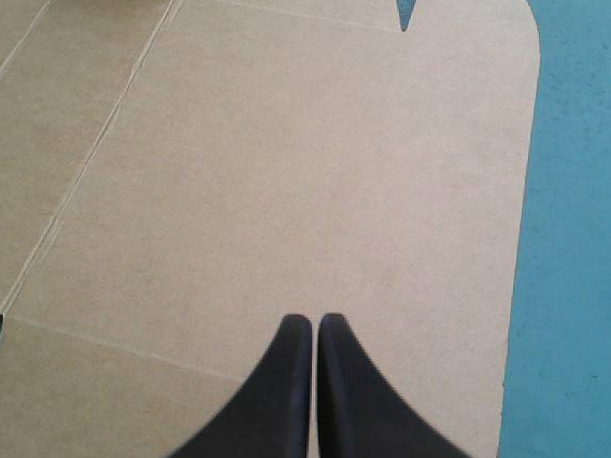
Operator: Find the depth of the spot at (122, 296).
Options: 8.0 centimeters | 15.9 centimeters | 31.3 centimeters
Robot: 31.3 centimeters
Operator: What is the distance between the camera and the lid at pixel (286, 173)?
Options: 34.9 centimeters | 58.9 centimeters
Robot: 34.9 centimeters
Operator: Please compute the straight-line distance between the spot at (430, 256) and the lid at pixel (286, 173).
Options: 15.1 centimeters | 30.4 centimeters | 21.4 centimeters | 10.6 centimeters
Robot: 10.6 centimeters
